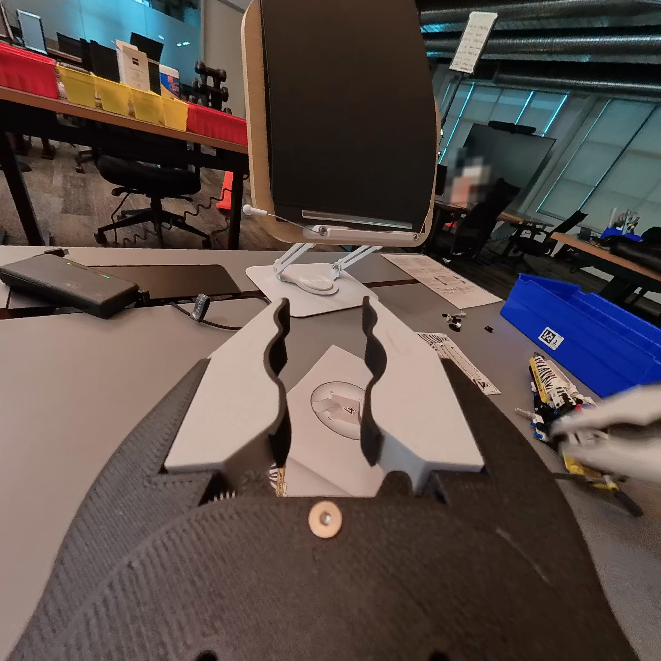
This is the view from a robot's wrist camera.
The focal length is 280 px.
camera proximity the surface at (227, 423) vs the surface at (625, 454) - the surface at (227, 423)
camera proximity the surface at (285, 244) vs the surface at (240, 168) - the surface at (240, 168)
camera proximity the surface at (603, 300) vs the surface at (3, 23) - the surface at (603, 300)
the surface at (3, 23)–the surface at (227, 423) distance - 4.80 m
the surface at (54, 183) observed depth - 2.32 m
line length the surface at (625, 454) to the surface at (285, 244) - 2.65 m
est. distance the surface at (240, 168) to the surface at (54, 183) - 2.02 m
